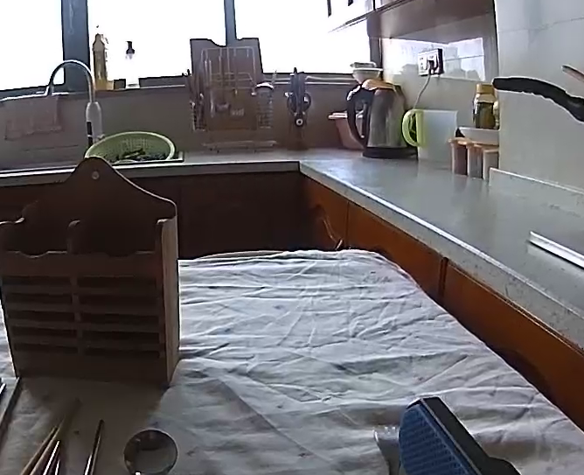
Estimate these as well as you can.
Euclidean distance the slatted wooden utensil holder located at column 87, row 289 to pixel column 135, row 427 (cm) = 11.6
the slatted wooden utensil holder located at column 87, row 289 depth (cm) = 40.3
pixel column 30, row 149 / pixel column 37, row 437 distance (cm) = 186.6
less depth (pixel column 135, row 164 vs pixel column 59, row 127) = pixel column 135, row 164
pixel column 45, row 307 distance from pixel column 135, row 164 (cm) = 125.0
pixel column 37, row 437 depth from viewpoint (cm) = 33.5
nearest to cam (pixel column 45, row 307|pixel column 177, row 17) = pixel column 45, row 307
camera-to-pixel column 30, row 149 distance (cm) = 192.4
